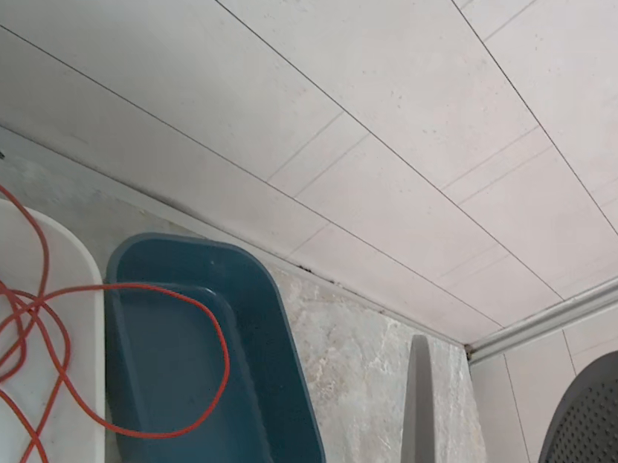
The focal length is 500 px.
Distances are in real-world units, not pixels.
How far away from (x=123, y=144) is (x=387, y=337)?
1.320 ft

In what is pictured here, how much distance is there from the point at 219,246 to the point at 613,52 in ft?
1.325

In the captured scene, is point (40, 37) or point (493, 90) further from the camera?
point (493, 90)

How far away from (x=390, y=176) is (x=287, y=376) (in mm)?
240

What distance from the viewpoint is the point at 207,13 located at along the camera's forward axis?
17.45 inches

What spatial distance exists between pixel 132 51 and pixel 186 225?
175mm

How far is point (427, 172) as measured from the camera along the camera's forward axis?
57.5 cm

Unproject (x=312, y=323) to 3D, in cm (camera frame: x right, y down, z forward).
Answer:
(0.6, 11.1, 62.8)

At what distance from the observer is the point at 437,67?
47.4 centimetres

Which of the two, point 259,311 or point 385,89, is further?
point 259,311

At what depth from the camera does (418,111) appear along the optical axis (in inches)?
20.16

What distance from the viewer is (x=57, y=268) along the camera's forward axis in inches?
15.83

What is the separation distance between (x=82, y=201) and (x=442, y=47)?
1.123ft

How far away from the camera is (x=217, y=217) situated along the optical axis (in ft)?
2.036

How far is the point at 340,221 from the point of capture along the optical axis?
63.7 cm

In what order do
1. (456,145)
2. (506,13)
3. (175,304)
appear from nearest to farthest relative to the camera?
(506,13)
(175,304)
(456,145)

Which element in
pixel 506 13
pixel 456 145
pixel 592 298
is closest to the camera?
pixel 506 13

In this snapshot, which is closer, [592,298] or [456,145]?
[456,145]

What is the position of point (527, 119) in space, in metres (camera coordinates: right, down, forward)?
(0.229, -0.108, 0.516)

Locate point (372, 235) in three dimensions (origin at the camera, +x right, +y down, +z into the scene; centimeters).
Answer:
(8.5, 0.9, 66.0)

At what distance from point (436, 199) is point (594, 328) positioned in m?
0.419

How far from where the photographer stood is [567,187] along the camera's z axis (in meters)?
0.597

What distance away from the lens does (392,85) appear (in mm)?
489
